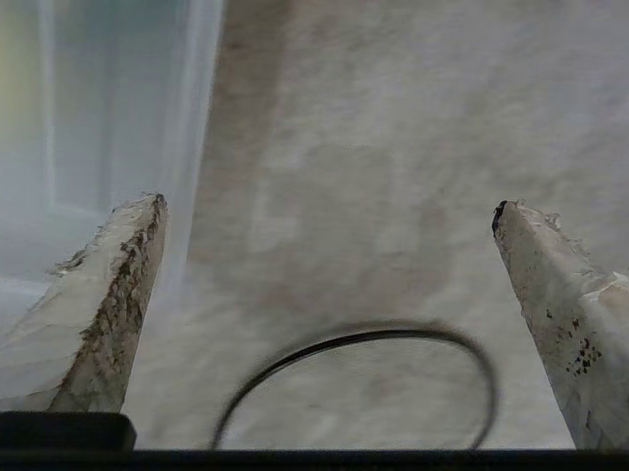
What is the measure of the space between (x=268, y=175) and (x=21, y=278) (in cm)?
14.7

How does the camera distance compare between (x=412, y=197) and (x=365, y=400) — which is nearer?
(x=412, y=197)

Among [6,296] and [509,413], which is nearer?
[6,296]

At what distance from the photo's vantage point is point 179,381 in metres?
0.288

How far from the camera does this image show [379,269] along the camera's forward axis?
264 millimetres

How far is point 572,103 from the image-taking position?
0.730 ft

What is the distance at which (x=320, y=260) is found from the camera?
0.252 metres

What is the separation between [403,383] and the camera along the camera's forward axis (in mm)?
333

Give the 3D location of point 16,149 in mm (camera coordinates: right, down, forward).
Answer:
(-136, -39, 186)

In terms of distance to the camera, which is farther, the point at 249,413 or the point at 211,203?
the point at 249,413

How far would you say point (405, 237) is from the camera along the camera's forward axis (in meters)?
0.253

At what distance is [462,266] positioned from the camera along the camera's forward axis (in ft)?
0.898

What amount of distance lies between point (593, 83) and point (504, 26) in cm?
6.3

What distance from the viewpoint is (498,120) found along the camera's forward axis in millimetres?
220

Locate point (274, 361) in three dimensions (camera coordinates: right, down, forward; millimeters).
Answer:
(-29, 89, 295)

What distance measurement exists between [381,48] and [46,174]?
167 millimetres

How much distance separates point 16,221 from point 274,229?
0.131 metres
